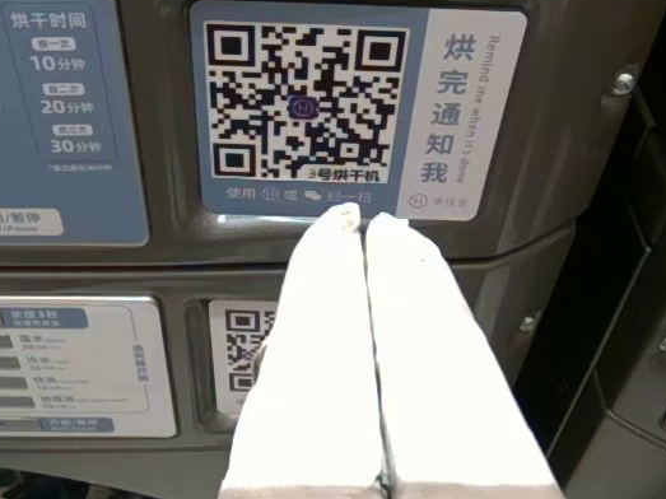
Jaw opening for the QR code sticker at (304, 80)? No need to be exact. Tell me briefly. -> My estimate is 60 mm.
